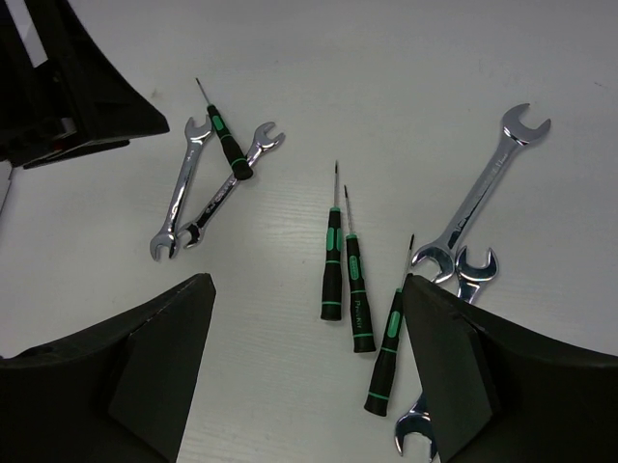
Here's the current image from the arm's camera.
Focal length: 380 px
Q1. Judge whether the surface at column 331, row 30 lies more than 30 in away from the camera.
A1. nope

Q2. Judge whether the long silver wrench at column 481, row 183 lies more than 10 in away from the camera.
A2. yep

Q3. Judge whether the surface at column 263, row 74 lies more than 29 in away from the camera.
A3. nope

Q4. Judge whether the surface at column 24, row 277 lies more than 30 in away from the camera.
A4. nope

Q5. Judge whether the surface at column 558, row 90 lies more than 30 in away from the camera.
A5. nope

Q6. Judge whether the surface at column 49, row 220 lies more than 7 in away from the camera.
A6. yep

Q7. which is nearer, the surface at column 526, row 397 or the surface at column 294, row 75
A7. the surface at column 526, row 397

